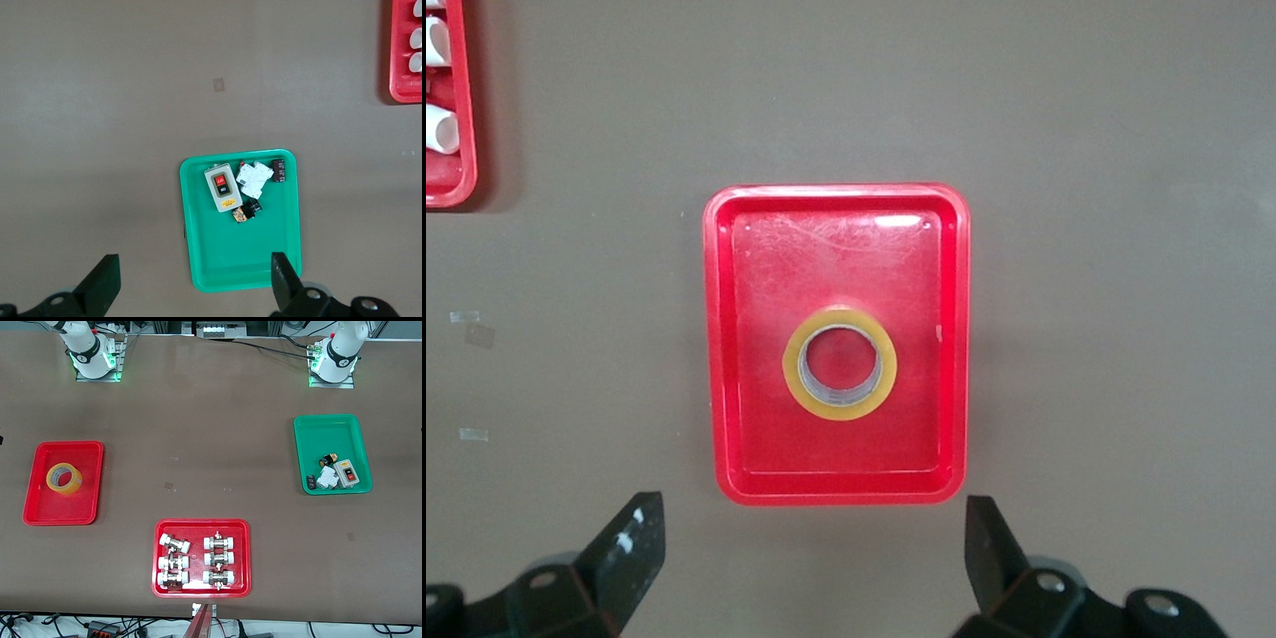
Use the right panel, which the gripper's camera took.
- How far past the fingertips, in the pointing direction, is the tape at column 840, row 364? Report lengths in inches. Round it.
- 15in or so.
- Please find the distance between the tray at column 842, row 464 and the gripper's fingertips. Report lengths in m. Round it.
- About 0.42m.
